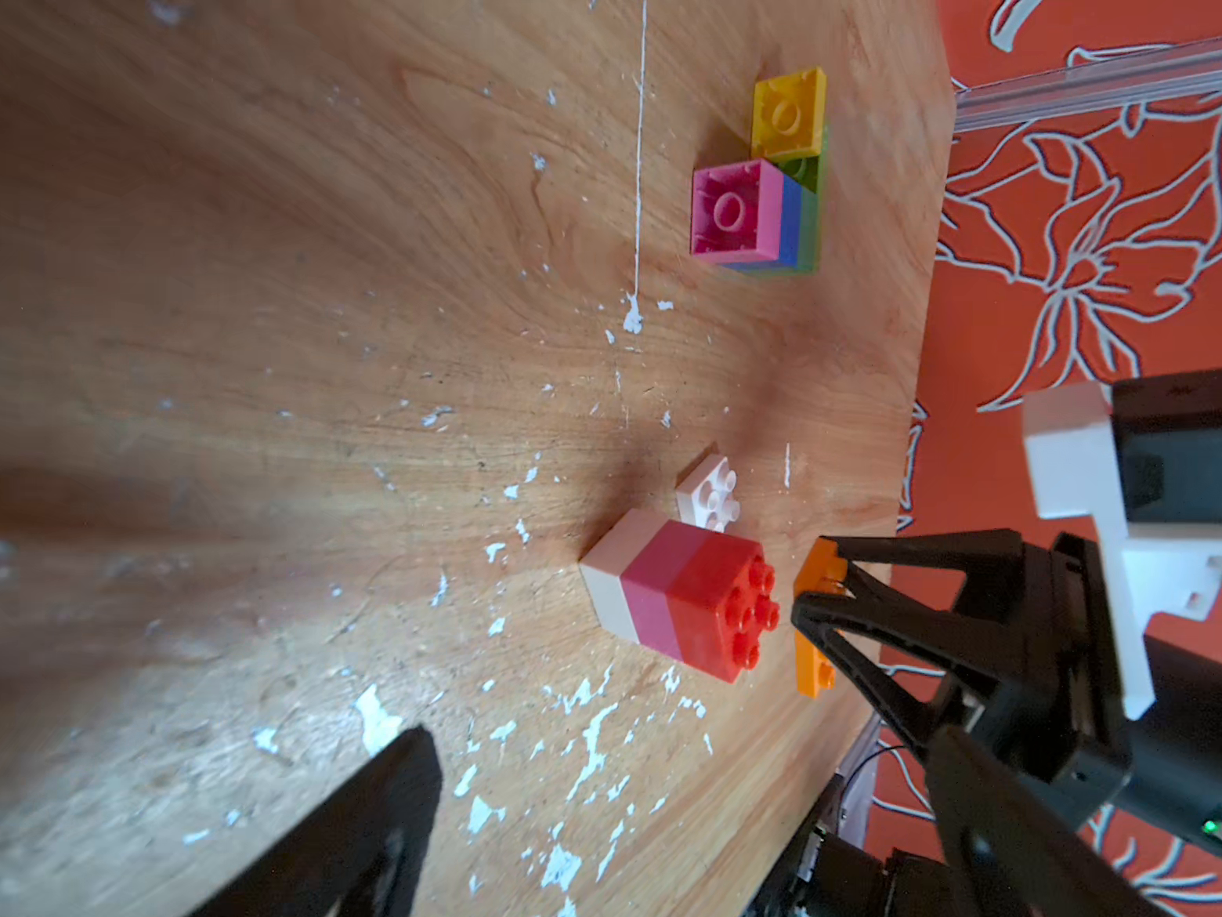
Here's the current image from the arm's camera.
### Across, is the red lego brick @ (721, 602) bigger than 3 in?
No.

